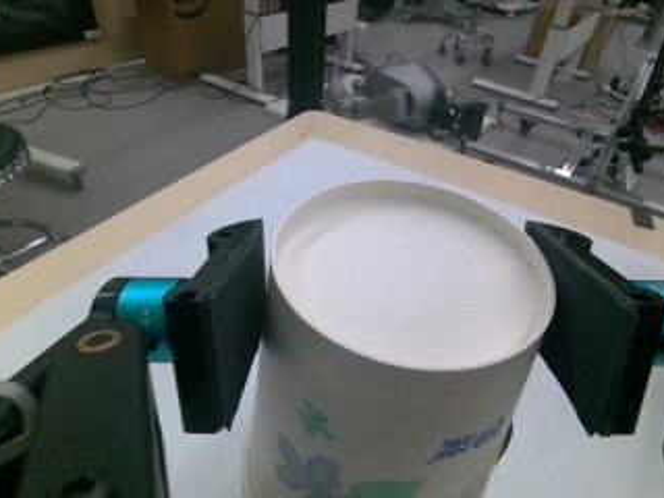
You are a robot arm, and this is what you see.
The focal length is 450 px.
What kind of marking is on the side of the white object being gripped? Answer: Printed flowers and leaves, with some blue writing
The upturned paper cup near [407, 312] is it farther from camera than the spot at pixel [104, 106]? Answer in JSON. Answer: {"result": false}
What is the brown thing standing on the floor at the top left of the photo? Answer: A cardboard box
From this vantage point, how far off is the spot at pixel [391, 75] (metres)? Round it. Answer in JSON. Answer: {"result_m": 1.9}
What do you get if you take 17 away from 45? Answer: Taking 17 away from 45 leaves 28.
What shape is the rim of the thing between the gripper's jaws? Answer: The rim is round, like a circle.
